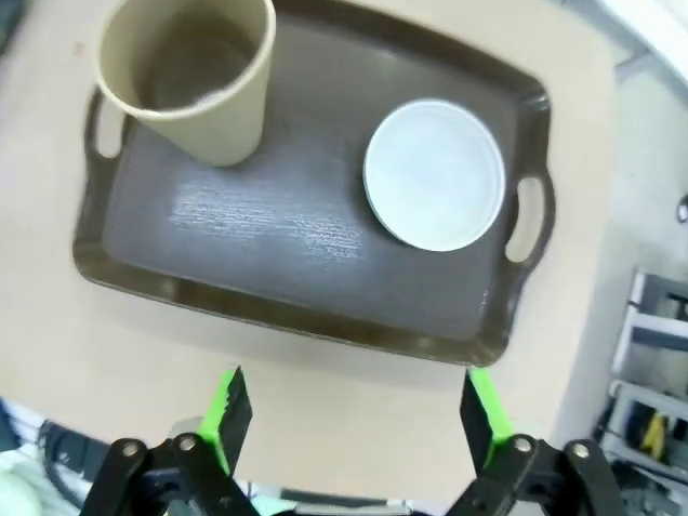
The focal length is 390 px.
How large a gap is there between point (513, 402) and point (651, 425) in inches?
64.64

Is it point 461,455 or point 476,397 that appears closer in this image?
point 476,397

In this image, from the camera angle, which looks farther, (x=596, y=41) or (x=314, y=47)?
(x=596, y=41)

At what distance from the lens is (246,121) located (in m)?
0.208

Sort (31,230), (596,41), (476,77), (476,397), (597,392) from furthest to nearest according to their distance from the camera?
(597,392)
(596,41)
(476,77)
(31,230)
(476,397)

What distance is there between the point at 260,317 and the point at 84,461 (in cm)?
39.1

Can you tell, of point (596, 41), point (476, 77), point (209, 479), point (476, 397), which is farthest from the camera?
point (596, 41)

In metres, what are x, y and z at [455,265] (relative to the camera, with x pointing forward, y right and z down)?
(0.346, 0.101, 0.007)

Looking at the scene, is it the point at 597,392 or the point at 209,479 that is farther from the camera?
the point at 597,392

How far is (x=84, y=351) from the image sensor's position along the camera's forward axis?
29.2 cm

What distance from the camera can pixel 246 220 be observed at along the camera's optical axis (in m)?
0.312

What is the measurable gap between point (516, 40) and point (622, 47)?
192.0cm

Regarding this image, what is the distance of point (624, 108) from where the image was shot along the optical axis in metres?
1.482

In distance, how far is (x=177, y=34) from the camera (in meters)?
0.192

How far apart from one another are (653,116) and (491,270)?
2068 millimetres

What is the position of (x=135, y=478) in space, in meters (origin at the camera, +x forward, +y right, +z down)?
(0.078, -0.053, 0.055)

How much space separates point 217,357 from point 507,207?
299 mm

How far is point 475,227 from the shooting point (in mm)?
293

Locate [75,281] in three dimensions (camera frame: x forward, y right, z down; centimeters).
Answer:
(28.9, -23.7, 2.0)

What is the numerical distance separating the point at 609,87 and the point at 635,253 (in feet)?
5.122

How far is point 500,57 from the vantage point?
1.051 feet

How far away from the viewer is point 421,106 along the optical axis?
0.278m

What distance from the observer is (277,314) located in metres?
0.309
